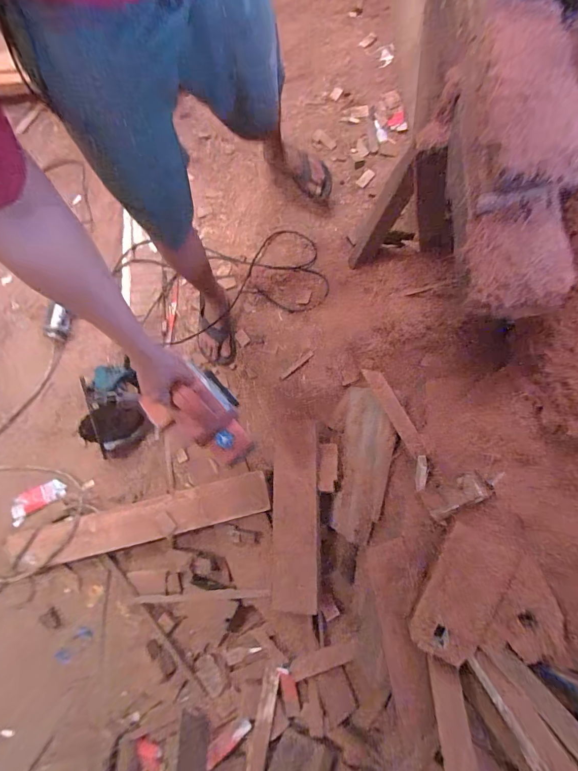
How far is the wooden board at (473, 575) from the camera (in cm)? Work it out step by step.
Opposite edges: (500, 509), (433, 656)
Physical size ≈ 35.9 cm
Size in pixels = √((500 - 433)² + (656 - 509)²) = 162 px
Focal length ≈ 360 px
Depth = focal length × physical size / size in pixels = 360 × 35.9 / 162 = 79.8 cm
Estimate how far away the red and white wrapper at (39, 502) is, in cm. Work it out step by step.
Opposite edges: (12, 521), (67, 486)
Physical size ≈ 19.8 cm
Size in pixels = √((67 - 12)² + (521 - 486)²) = 65 px
Depth = focal length × physical size / size in pixels = 360 × 19.8 / 65 = 109.7 cm
